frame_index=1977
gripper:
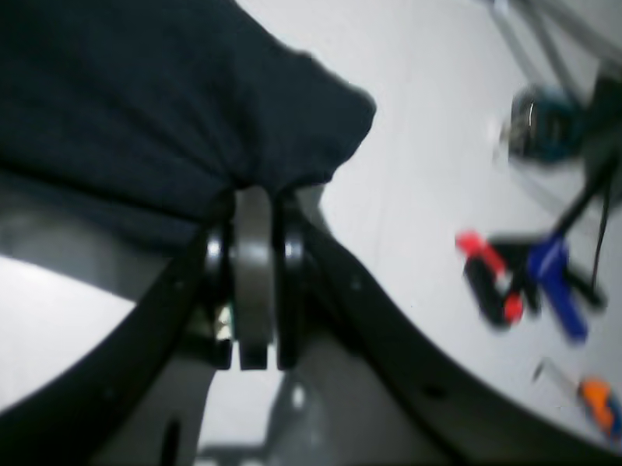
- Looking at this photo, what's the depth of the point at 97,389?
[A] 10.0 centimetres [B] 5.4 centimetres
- B
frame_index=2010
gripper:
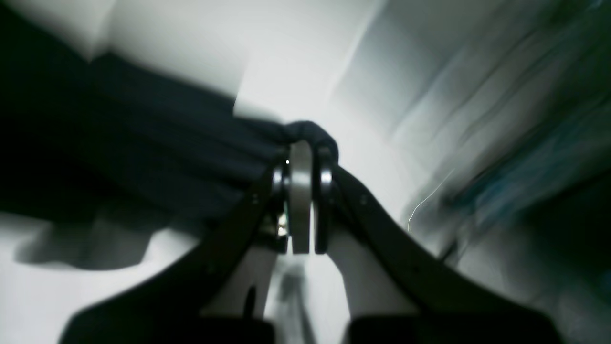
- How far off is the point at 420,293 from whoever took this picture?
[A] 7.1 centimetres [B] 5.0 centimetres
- B
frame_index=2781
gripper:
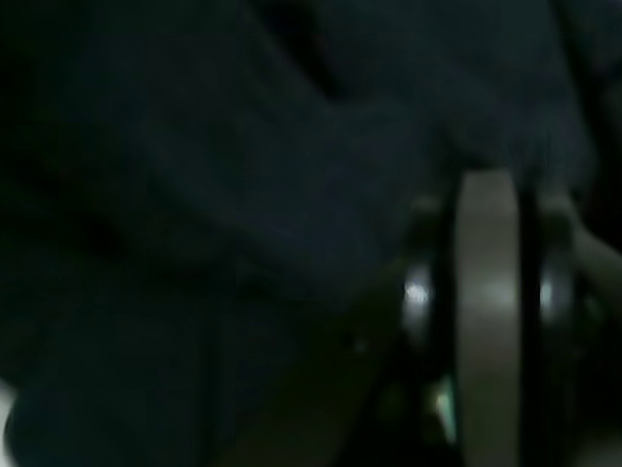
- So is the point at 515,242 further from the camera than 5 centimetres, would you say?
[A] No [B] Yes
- B
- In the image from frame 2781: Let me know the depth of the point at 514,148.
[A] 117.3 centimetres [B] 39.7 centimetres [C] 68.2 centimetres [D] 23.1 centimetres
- D
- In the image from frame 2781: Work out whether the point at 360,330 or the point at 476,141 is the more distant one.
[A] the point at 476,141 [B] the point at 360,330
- A
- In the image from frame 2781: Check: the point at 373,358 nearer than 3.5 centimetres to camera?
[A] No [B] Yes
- A
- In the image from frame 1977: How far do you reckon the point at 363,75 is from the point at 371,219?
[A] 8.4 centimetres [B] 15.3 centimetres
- B
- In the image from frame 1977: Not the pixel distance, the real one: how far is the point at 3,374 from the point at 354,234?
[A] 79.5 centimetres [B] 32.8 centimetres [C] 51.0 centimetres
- B
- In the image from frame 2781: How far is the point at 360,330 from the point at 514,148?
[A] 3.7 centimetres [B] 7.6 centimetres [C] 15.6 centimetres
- C
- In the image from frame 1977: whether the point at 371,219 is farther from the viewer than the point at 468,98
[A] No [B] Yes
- A
